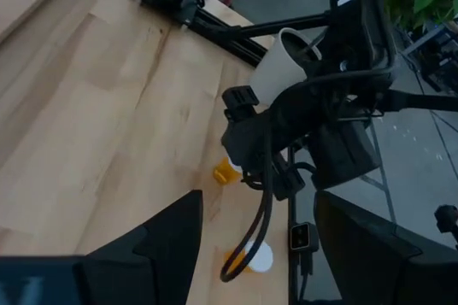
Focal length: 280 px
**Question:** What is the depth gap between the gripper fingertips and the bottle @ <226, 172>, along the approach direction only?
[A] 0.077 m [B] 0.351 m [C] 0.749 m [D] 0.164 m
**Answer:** B

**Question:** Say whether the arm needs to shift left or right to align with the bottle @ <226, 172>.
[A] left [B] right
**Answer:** A

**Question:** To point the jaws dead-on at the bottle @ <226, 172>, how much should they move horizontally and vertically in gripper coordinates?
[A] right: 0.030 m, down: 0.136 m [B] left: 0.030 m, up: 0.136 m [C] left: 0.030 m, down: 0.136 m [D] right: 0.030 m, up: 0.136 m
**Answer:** C

